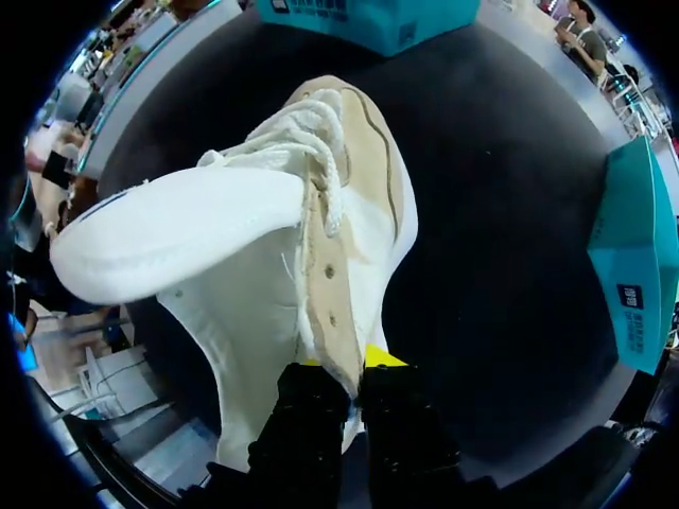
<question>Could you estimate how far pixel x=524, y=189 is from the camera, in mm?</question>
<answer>210</answer>
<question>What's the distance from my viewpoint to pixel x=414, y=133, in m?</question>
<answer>0.223</answer>
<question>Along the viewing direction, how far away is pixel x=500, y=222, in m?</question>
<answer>0.214</answer>
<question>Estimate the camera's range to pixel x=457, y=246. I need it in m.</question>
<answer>0.218</answer>
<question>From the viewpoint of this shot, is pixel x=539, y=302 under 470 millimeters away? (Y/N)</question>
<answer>Y</answer>
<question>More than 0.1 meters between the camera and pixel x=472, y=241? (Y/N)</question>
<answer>Y</answer>
